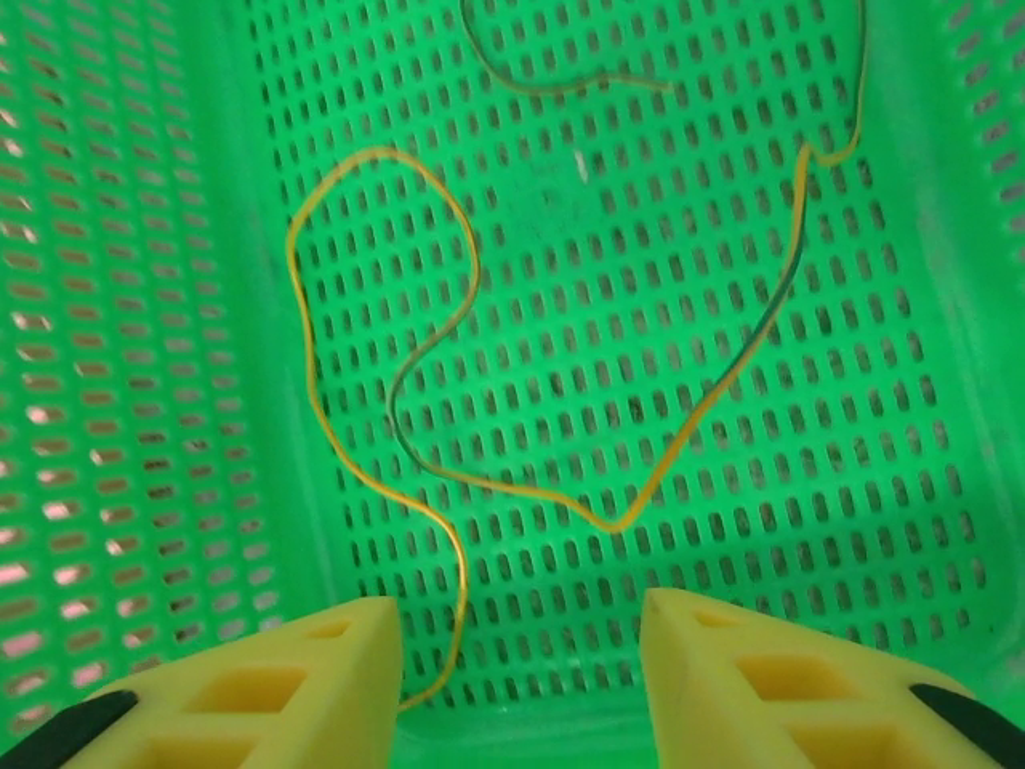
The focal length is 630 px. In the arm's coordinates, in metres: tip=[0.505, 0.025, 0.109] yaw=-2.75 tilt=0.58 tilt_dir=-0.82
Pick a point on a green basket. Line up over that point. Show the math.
Green basket: at (183, 513)
Spot straight below the gripper: (588, 540)
Error right in the image: about -0.098 m
Error up in the image: about 0.011 m
Image right, in the arm's axes = (cos(yaw), sin(yaw)) = (cos(-2.75), sin(-2.75)) = (-0.924, -0.382)
Image up, in the arm's axes = (-sin(yaw), cos(yaw)) = (0.382, -0.924)
Move = error right * image right + error up * image up = -0.098 * (-0.924, -0.382) + 0.011 * (0.382, -0.924) = (0.095, 0.027) m
New position = tip + move = (0.505, 0.025) + (0.095, 0.027) = (0.600, 0.052) m
Length of the move = sqrt(0.095^2 + 0.027^2) = 0.099 m
Lined up to begin with (within 0.02 m)? 0.099 >= 0.02, so no
